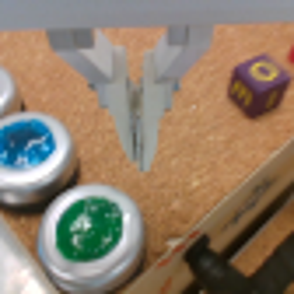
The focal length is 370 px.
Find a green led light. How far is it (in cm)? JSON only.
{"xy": [92, 229], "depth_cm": 22.6}
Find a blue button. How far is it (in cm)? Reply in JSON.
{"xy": [22, 145], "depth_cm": 26.1}
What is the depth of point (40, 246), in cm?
22.7
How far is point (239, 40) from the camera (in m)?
0.396
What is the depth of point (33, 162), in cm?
25.7
